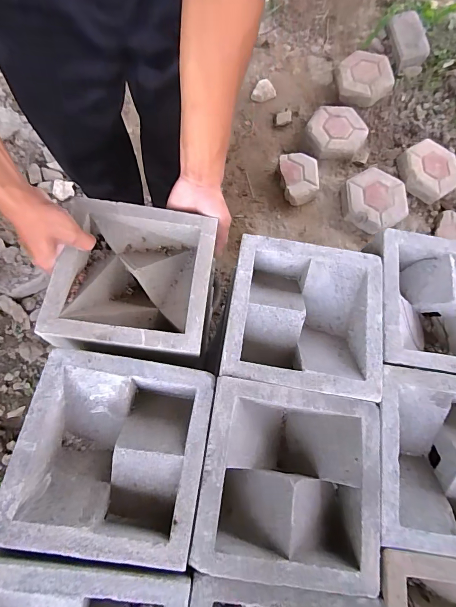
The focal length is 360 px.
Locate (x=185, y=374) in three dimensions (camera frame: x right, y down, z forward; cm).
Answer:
(-5.2, 8.6, 43.4)

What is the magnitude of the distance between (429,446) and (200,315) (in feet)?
1.154

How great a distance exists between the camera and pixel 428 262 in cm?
53.3

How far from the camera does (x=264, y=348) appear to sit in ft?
1.594

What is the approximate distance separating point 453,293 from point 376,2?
4.832 ft

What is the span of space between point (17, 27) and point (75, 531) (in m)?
0.589

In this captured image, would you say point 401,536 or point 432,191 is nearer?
point 401,536

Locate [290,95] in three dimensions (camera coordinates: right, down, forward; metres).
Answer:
(0.234, -0.784, 1.351)

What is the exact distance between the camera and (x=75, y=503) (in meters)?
0.379

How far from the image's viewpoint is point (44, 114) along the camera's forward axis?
57.8 centimetres

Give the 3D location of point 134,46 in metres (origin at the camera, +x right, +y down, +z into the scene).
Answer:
(-0.130, -0.360, 0.503)

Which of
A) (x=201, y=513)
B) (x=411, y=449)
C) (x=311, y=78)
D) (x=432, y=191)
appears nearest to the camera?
(x=201, y=513)

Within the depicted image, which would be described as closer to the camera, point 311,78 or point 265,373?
point 265,373

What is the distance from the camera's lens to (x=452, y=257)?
0.521m

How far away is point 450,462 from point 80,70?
2.422ft

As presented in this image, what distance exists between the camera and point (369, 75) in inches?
51.55

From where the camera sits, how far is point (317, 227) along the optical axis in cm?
118.9

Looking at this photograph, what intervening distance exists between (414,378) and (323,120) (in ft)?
3.606

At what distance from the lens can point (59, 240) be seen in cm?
44.9

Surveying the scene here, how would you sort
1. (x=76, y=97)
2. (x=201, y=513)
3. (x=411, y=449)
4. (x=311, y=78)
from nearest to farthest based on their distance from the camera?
1. (x=201, y=513)
2. (x=411, y=449)
3. (x=76, y=97)
4. (x=311, y=78)

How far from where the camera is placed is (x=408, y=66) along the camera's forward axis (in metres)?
1.339

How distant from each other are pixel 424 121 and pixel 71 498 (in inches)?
61.31

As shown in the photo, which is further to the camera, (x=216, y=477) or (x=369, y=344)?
(x=369, y=344)
